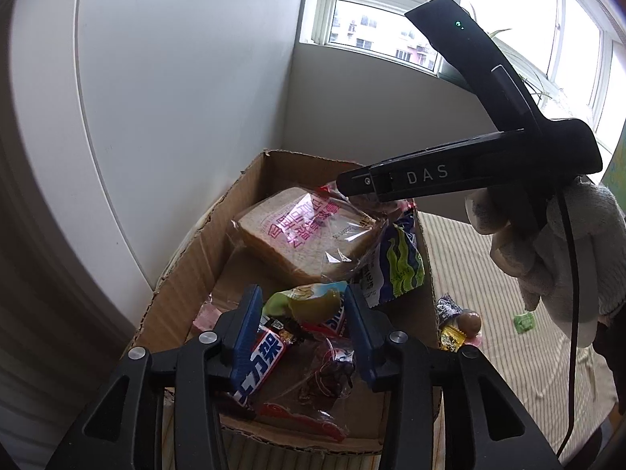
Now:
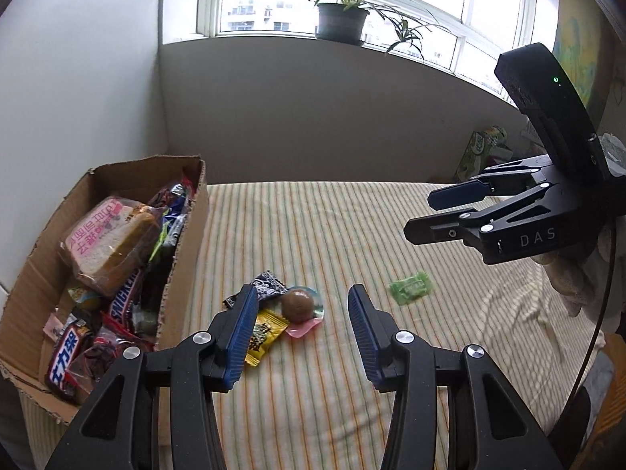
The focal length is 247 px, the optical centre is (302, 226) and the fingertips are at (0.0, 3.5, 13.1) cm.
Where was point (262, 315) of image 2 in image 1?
[447, 329]
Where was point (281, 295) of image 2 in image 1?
[459, 314]
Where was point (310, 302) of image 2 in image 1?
[480, 322]
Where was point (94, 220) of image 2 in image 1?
[300, 211]
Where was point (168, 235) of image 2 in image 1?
[411, 252]
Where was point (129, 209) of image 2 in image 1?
[349, 213]
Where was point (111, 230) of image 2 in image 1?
[331, 230]
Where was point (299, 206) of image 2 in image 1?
[455, 242]
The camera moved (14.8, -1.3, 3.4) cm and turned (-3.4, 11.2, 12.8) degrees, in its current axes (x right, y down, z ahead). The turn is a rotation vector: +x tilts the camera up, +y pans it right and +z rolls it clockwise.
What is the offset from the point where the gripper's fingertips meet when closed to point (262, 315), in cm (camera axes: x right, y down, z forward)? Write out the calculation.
In image 1: (447, 329)
Lens distortion: too large to triangulate
Estimated depth ≈ 18.8 cm
Right of the camera ≈ -3.3 cm
Down from the camera ≈ 7.2 cm
Offset = (right, down, depth) - fingertips = (-3.3, 7.2, 18.8) - (0.0, 3.5, 13.1) = (-3.3, 3.7, 5.7) cm
Would the fingertips close on that exact spot? no
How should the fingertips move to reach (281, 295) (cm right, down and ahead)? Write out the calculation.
In image 1: (459, 314)
Lens distortion: too large to triangulate
Estimated depth ≈ 20.1 cm
Right of the camera ≈ -1.8 cm
Down from the camera ≈ 5.8 cm
Offset = (right, down, depth) - fingertips = (-1.8, 5.8, 20.1) - (0.0, 3.5, 13.1) = (-1.8, 2.3, 7.0) cm
Would the fingertips close on that exact spot? no
